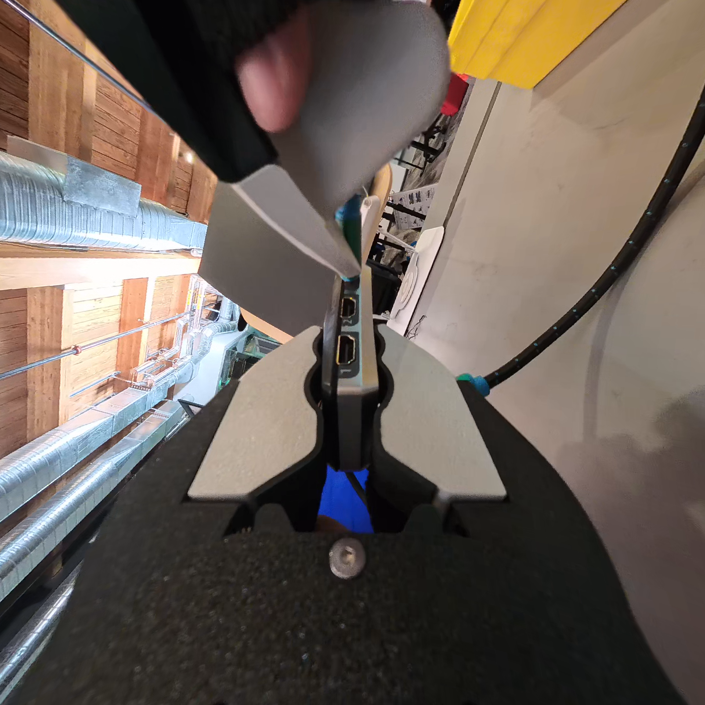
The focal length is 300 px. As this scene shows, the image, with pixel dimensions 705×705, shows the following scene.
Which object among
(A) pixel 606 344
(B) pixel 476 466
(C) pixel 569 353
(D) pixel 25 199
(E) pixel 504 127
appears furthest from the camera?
(D) pixel 25 199

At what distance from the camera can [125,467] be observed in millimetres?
3902

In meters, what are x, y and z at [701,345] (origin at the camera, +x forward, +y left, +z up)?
(0.114, -0.135, 0.003)

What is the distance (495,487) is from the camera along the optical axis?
0.209 ft

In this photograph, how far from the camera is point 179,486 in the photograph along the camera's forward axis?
0.064 meters

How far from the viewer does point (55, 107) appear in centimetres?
228.9

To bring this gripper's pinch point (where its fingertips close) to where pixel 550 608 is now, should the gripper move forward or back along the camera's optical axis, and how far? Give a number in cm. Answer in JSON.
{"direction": "back", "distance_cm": 10.0}

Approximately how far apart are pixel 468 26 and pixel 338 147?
0.310 metres

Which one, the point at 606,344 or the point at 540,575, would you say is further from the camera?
the point at 606,344

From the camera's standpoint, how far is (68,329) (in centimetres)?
292.0

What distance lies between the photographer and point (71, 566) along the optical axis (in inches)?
152.58

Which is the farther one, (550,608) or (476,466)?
(476,466)

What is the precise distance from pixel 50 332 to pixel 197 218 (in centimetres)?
284.1

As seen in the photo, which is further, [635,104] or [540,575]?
[635,104]

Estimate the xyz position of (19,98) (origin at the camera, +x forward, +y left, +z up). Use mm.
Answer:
(2220, 2501, 1906)

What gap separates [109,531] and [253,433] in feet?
0.104

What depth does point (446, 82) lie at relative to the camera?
71 millimetres

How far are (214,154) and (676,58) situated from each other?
25.6 cm

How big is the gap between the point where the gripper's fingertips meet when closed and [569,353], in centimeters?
13.1

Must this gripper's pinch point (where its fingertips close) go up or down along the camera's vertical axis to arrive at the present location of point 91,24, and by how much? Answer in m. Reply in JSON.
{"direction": "up", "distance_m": 0.044}

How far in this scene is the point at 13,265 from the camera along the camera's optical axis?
6.479ft

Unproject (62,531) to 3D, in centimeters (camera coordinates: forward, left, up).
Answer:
(305.2, 299.1, -185.1)

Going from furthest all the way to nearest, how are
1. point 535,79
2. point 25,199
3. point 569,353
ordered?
1. point 25,199
2. point 535,79
3. point 569,353

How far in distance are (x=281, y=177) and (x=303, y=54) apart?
0.94 inches

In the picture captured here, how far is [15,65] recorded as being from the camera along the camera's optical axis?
214.0 cm

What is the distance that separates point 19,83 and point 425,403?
12.568ft

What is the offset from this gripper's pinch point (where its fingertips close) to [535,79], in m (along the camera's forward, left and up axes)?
(0.161, -0.189, 0.271)
